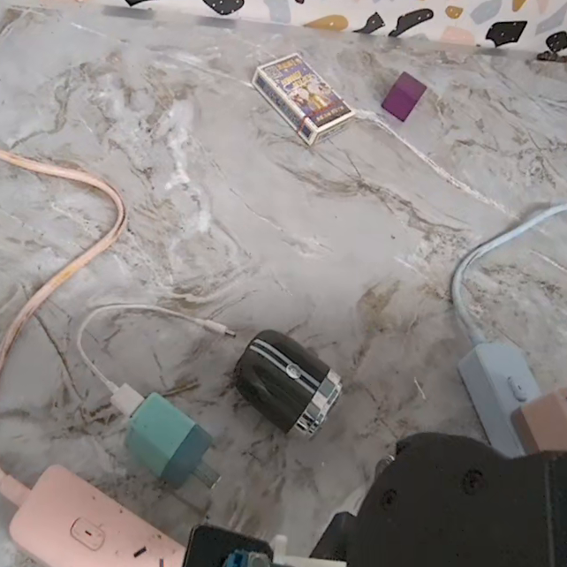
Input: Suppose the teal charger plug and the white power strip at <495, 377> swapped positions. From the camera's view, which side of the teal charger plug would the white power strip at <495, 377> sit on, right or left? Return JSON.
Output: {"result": "left"}
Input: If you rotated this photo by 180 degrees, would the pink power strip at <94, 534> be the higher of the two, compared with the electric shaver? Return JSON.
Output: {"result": "yes"}
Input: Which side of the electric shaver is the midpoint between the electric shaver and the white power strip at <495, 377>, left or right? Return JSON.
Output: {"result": "right"}
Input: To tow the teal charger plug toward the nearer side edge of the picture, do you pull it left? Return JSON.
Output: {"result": "yes"}
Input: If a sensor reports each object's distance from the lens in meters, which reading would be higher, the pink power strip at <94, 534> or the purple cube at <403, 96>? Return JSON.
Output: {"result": "the purple cube"}
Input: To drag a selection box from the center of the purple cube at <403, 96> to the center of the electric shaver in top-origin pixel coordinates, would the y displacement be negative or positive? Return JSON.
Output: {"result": "positive"}
